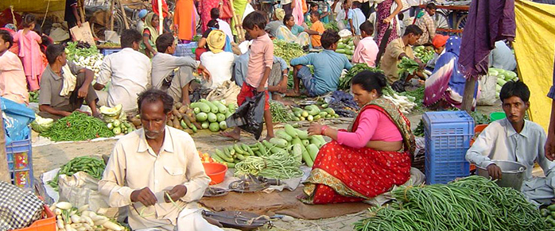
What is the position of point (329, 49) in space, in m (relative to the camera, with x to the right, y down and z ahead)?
(0.79, -1.00, 9.35)

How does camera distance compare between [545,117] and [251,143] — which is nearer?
[545,117]

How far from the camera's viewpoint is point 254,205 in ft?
16.4

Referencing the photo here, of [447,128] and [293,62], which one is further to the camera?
[293,62]

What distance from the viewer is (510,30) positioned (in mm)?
5217

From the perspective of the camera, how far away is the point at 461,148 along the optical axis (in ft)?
16.0

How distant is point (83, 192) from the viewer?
13.5ft

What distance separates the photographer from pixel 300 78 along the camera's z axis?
31.5ft

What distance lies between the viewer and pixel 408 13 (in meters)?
17.3

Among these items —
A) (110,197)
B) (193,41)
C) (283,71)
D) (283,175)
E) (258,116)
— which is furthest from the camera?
(193,41)

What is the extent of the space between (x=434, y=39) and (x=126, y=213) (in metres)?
6.50

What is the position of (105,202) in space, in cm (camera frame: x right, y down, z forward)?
(-116, 58, 413)

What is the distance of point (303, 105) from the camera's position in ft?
28.6

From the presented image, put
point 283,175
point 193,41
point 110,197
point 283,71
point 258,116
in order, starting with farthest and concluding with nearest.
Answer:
point 193,41
point 283,71
point 258,116
point 283,175
point 110,197

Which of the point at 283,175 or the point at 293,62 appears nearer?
the point at 283,175

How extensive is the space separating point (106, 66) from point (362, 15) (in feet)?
31.1

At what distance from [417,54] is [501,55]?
7.43 ft

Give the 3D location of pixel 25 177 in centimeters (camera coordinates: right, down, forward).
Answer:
(-176, 43, 429)

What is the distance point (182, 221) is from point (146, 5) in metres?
13.7

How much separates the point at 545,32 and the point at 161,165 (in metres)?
4.16

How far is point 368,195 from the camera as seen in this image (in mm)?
4834

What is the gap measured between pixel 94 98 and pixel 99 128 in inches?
22.9

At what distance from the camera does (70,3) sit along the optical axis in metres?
13.7
